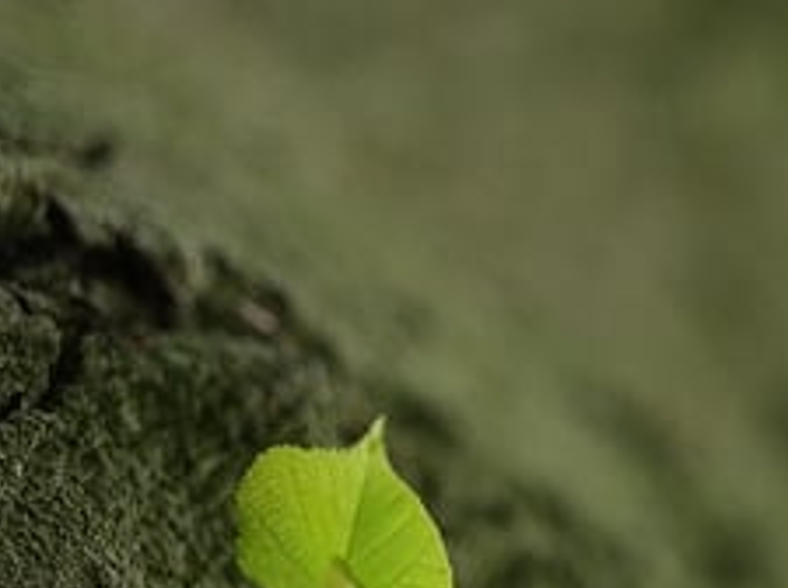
In this image, the depth of the green leaf at pixel [341, 530] is roughly 39.9 centimetres.
